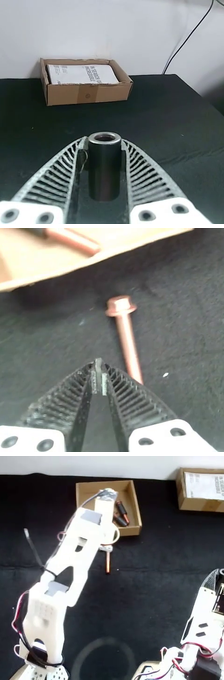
How far away from the viewer does pixel (6, 321) sit?
Approx. 14.2cm.

What's the z-distance of pixel (213, 365) from the camera?
Approx. 14.6cm.

Is pixel (4, 370) at less than 7cm from the camera? True or false?
False.

If I'm looking through this camera, how far away is pixel (80, 331)?
Approx. 14.2cm.

Compute the norm of the vector from pixel (171, 383) to pixel (6, 321).
Approx. 12.0cm.

Would you say pixel (96, 408) sits under 40cm away from the camera? True or false?
True.

What's the depth of pixel (171, 383) in this frame?
Approx. 15.1cm.

